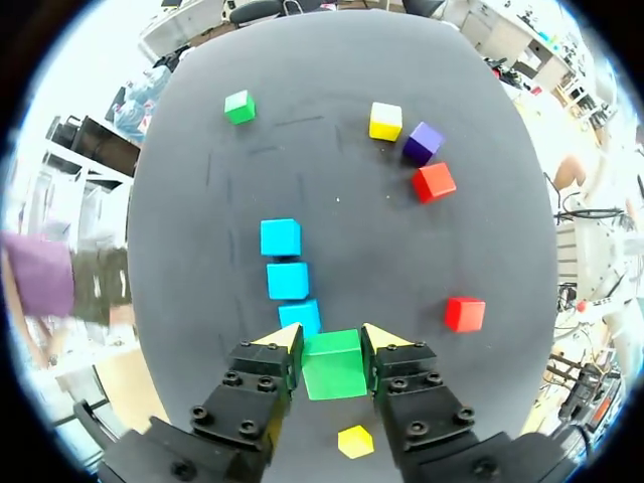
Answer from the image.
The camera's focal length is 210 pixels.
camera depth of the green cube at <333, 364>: 3.5 inches
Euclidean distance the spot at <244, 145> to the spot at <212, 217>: 3.7 inches
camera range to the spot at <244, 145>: 8.7 inches
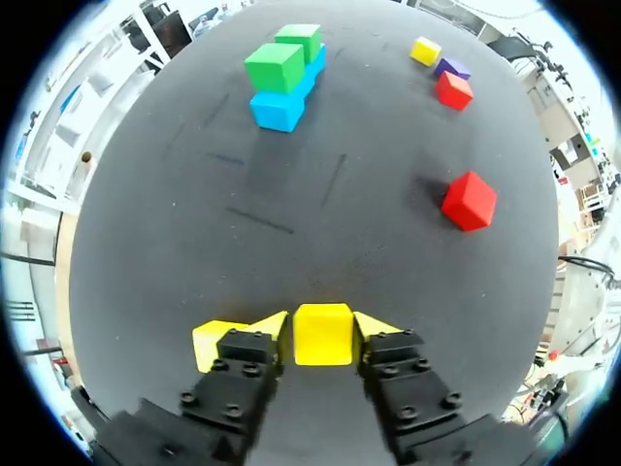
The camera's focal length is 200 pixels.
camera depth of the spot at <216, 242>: 5.2 inches
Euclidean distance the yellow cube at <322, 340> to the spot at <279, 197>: 3.7 inches
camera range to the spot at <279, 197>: 5.4 inches
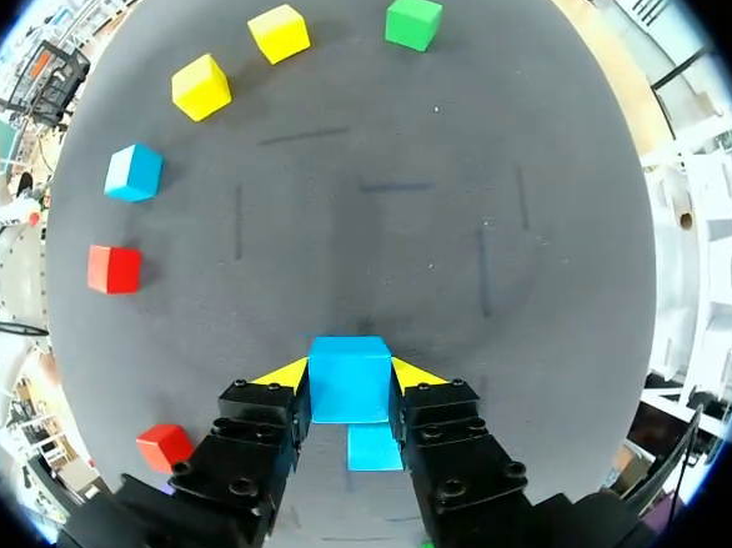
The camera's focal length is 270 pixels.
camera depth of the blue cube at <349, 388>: 3.6 inches
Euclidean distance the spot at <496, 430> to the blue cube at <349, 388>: 4.3 inches
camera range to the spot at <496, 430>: 5.1 inches
